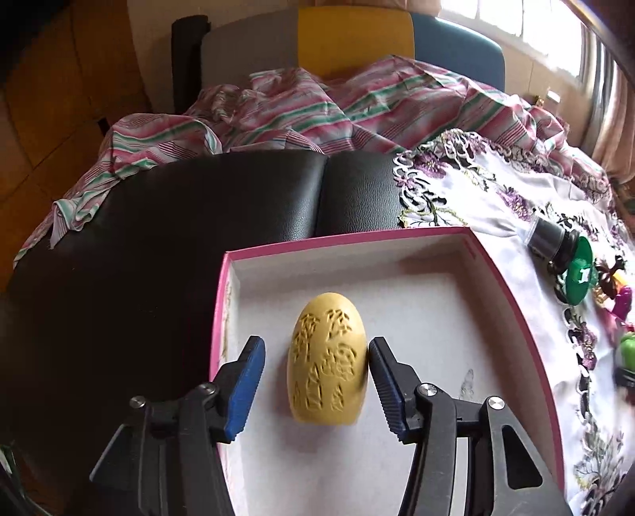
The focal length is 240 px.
Query: Is the pink-rimmed white box near (423, 317) in front of the black cushion near (159, 254), as seen from the camera? Reply YES or NO.
Result: YES.
Query: Tell me if the point at (273, 424) is farther away than the point at (449, 327). Reply YES or NO.
Result: NO.
Query: What depth would a depth sensor at the camera report for the point at (340, 226)?
Result: Somewhere near 22.1 centimetres.
Query: Distance of the point at (397, 90) from the lens?
Result: 42.9 centimetres from the camera.
Query: Say the depth of the point at (152, 106).
Result: 83.8 centimetres from the camera.
